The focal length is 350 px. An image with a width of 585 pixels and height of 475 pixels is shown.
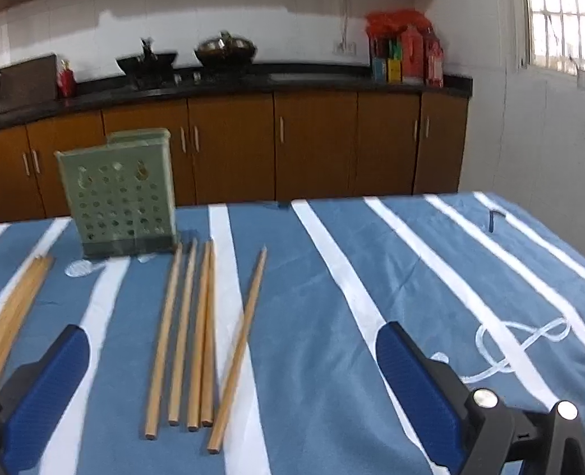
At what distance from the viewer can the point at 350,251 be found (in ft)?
1.419

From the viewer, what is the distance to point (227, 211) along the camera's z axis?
52.5 centimetres

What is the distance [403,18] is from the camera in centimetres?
175.7

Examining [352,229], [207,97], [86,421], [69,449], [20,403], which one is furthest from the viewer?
[207,97]

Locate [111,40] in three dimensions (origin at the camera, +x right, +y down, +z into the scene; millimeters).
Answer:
(-987, -1139, 1529)

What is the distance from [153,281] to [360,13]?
7.240 feet

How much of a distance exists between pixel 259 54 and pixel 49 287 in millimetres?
1893

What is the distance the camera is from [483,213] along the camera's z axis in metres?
0.568

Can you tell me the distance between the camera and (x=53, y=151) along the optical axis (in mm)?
1231

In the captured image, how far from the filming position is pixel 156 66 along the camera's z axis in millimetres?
1390

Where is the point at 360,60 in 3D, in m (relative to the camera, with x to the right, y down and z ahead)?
(0.484, -1.138, 2.009)

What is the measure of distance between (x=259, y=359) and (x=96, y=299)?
0.188m

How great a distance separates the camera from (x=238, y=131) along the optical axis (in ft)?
4.801

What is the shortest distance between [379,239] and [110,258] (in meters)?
0.356

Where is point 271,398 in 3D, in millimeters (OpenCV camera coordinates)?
(-12, 119, 235)

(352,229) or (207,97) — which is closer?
(352,229)

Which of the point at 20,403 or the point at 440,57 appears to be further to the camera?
the point at 440,57

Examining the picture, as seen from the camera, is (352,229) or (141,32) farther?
(141,32)

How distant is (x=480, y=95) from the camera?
1.620 meters

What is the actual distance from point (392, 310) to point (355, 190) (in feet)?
4.906

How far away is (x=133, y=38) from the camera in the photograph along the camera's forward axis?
61.83 inches

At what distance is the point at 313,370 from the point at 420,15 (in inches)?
90.91

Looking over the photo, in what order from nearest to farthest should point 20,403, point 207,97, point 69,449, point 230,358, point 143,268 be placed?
point 20,403
point 69,449
point 230,358
point 143,268
point 207,97
